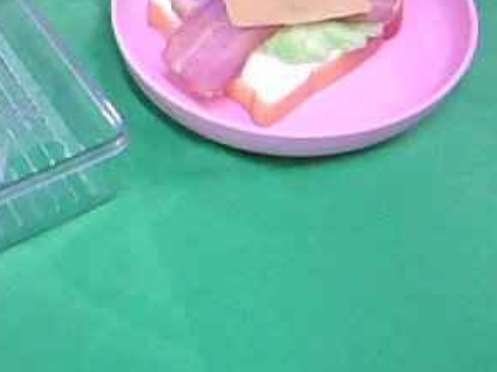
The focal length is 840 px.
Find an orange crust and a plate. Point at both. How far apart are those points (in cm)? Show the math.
Orange crust: at (264, 114), depth ≈ 46.8 cm
Plate: at (396, 88), depth ≈ 49.2 cm
Difference in the image plane ≈ 8.2 cm
Depth difference = 49.2 - 46.8 = 2.4 cm
Distance = √(difference in the image plane² + depth difference²) = √(8.2² + 2.4²) = 8.5 cm
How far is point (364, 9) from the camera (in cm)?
48.5
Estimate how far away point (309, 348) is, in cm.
40.4
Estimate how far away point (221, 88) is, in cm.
47.3
